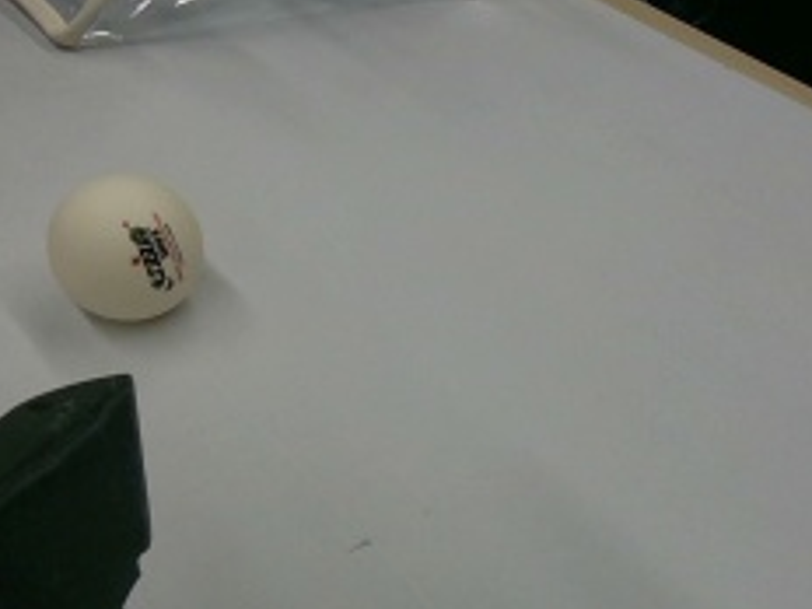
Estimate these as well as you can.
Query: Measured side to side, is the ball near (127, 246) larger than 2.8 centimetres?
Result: Yep.
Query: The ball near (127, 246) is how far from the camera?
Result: 190 millimetres.
